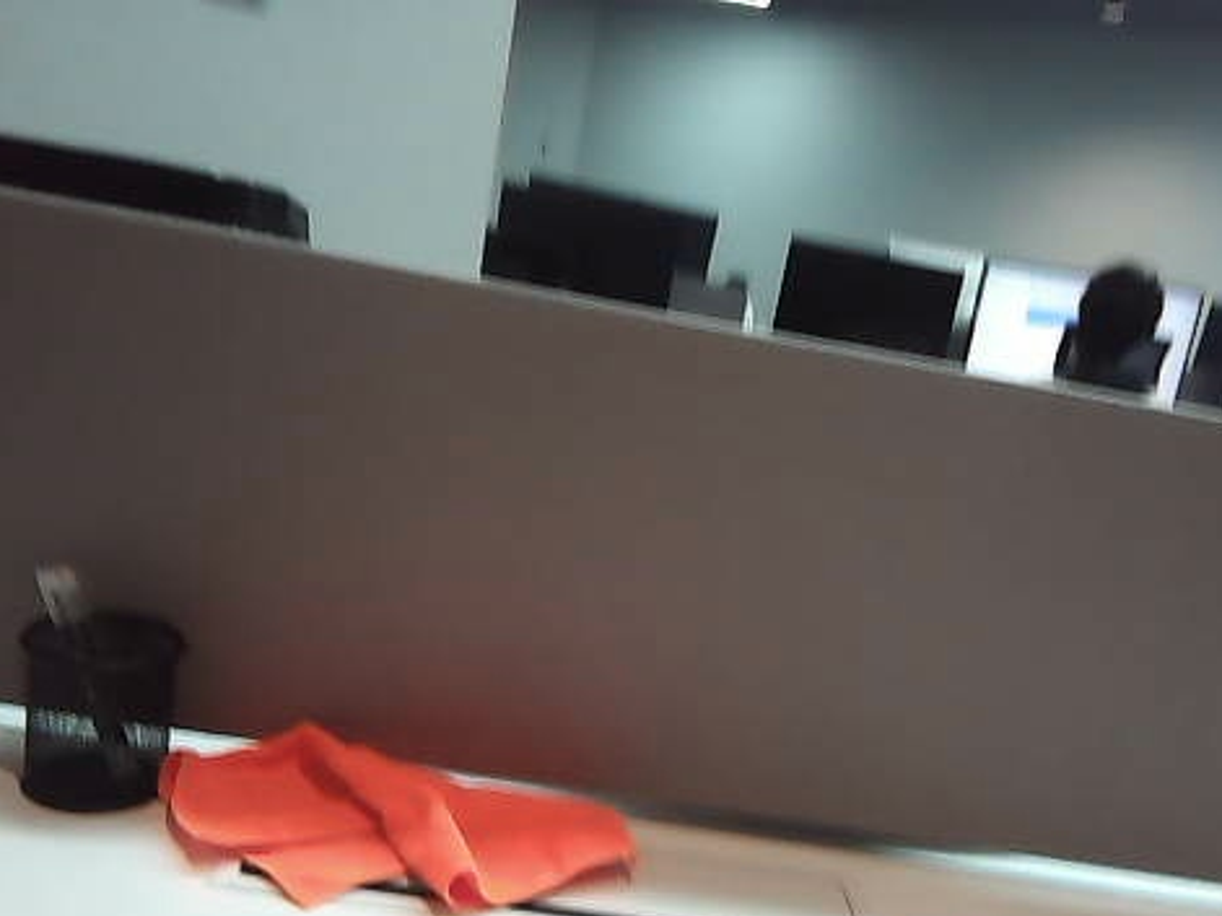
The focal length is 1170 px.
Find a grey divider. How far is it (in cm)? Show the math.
Position in the image: (616, 574)
Endpoints: (564, 786), (642, 317)
Size in the image = sqrt((642 - 564)^2 + (786 - 317)^2) = 475 px
Real size: about 31.4 cm
Distance from the camera = focal length * real size / size in the image = 1170 * 31.4 / 475 = 77.3 cm
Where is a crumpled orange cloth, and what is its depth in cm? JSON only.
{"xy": [395, 818], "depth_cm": 72.0}
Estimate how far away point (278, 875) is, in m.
0.672
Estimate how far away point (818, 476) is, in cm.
72.7
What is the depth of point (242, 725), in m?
0.785
